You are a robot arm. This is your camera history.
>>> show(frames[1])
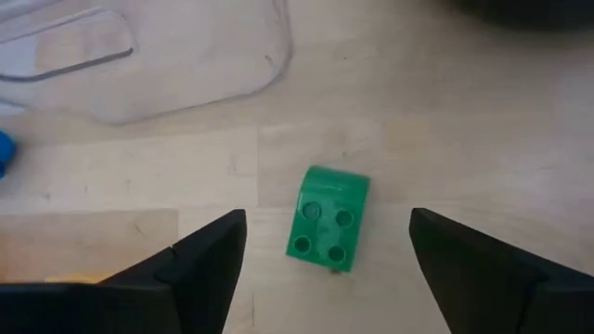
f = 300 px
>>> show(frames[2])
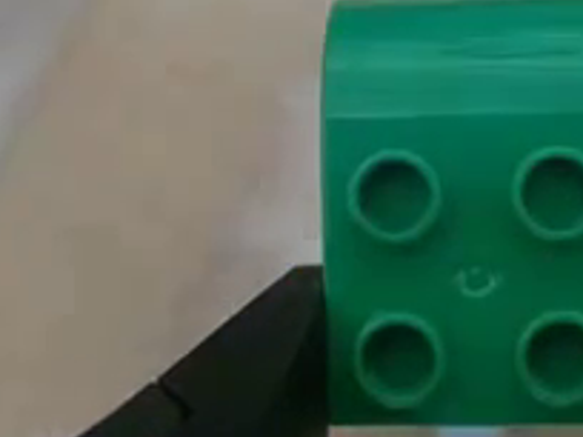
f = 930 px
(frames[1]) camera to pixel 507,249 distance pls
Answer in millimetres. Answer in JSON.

{"estimate_mm": 71}

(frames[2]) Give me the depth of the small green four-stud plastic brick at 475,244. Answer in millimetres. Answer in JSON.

{"estimate_mm": 88}

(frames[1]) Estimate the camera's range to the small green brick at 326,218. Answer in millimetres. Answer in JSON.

{"estimate_mm": 149}

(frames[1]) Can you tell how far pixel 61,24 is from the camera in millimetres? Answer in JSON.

{"estimate_mm": 226}

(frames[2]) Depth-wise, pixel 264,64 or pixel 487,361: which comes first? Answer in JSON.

{"estimate": "pixel 487,361"}

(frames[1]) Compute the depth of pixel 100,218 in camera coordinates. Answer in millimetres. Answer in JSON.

{"estimate_mm": 193}

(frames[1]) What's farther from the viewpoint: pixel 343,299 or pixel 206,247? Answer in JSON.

{"estimate": "pixel 343,299"}

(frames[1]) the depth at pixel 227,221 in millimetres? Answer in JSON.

{"estimate_mm": 91}

